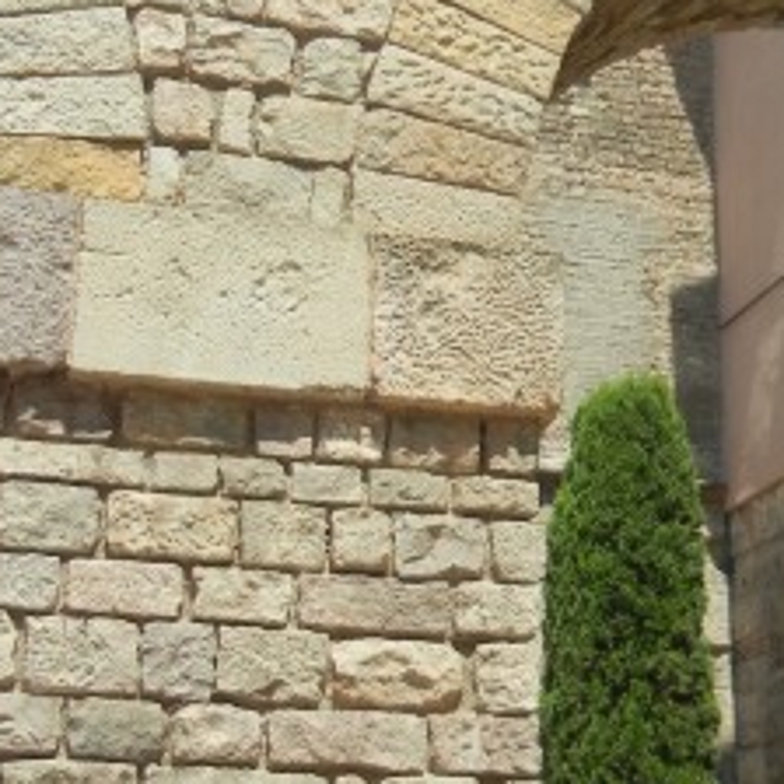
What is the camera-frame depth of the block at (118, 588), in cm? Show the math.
Edge pixels: (68, 583), (185, 595)
Actual size across the view ≈ 28.9 cm
Size in pixels = √((185 - 68)² + (595 - 583)²) = 118 px
Focal length ≈ 2330 px
Depth = focal length · actual size / size in pixels = 2330 · 28.9 / 118 = 570.7 cm
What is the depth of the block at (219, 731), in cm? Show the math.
Edge pixels: (169, 736), (260, 738)
Actual size across the view ≈ 22.2 cm
Size in pixels = √((260 - 169)² + (738 - 736)²) = 91 px
Depth = focal length · actual size / size in pixels = 2330 · 22.2 / 91 = 568.4 cm
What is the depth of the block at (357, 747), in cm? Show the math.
Edge pixels: (268, 740), (425, 746)
Actual size across the view ≈ 38.4 cm
Size in pixels = √((425 - 268)² + (746 - 740)²) = 157 px
Depth = focal length · actual size / size in pixels = 2330 · 38.4 / 157 = 569.9 cm
